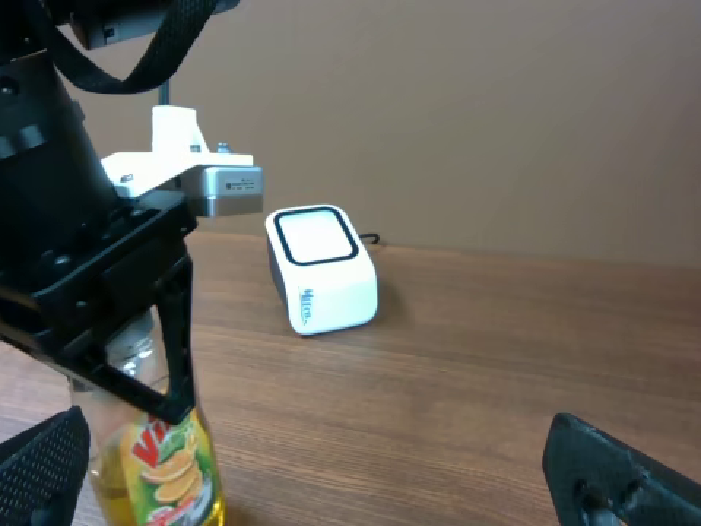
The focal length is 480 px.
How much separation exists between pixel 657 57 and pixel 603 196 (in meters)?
0.150

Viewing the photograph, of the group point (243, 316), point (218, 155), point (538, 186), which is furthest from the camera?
point (538, 186)

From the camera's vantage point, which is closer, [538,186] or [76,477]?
[76,477]

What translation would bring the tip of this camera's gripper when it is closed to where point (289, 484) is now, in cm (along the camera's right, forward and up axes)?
(-3.2, 20.7, -10.8)

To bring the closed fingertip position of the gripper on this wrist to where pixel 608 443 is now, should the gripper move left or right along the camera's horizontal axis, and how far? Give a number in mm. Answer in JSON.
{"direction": "right", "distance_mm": 49}

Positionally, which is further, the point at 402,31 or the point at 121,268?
the point at 402,31

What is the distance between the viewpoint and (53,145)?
14.5 cm

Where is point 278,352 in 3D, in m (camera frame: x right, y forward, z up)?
(-0.066, 0.428, -0.082)

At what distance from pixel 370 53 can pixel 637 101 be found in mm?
291

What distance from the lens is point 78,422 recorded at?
0.288ft

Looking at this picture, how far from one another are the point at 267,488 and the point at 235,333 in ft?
0.601

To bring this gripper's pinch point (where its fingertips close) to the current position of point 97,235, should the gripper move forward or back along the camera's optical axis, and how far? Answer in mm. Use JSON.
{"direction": "forward", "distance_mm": 61}

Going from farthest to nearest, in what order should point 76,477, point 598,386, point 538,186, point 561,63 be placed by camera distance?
point 538,186, point 561,63, point 598,386, point 76,477

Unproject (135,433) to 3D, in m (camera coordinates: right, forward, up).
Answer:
(-0.094, 0.199, -0.074)

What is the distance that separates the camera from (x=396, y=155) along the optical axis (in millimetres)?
594

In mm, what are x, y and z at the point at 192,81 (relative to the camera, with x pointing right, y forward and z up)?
(-206, 600, 236)

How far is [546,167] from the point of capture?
56.6 cm

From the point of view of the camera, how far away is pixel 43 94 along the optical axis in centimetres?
14.1

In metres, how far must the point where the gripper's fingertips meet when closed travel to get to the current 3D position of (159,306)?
0.117

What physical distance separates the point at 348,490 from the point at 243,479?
6.8 cm

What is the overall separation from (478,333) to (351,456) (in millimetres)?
194

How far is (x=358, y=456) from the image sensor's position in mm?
323

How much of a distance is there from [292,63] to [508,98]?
254 millimetres

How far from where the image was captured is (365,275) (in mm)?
454

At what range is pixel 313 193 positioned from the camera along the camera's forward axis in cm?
63.7

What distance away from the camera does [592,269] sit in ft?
1.910
